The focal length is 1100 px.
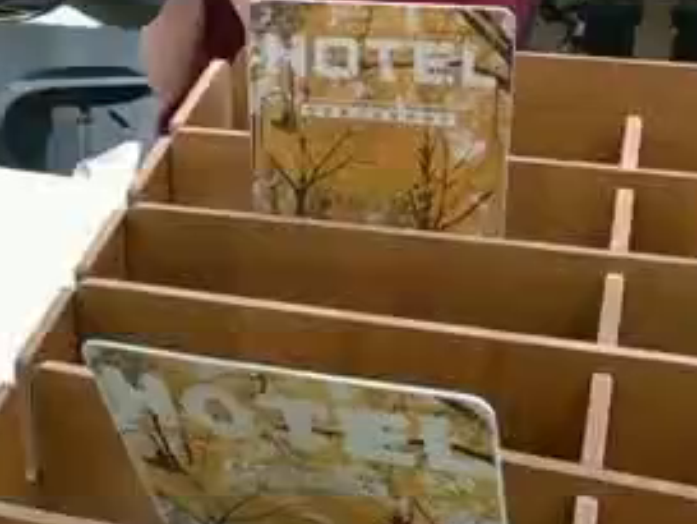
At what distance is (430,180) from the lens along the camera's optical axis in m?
0.222

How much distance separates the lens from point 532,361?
0.611 ft

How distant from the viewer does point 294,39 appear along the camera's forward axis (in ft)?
0.709

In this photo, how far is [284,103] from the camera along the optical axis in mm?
222

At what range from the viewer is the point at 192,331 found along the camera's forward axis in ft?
0.660

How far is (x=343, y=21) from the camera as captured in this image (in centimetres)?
21.2

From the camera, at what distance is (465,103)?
213 mm

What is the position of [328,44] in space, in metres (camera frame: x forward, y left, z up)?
(0.215, 0.004, 0.043)

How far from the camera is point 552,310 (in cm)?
20.6

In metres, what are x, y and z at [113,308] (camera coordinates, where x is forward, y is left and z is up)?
(0.204, 0.044, -0.009)

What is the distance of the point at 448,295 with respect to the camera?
8.30 inches
